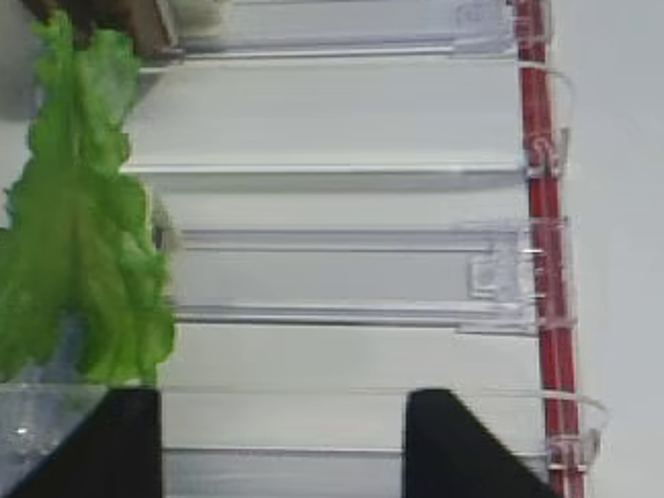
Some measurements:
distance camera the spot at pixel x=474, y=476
9.5 cm
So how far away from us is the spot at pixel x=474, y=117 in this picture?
36.7 cm
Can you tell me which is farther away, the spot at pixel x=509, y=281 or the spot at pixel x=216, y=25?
the spot at pixel x=216, y=25
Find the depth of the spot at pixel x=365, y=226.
34.8 cm
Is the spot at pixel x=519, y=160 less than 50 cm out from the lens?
yes
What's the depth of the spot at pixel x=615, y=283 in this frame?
33.2 cm
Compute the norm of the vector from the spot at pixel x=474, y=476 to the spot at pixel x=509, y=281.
24.4 cm
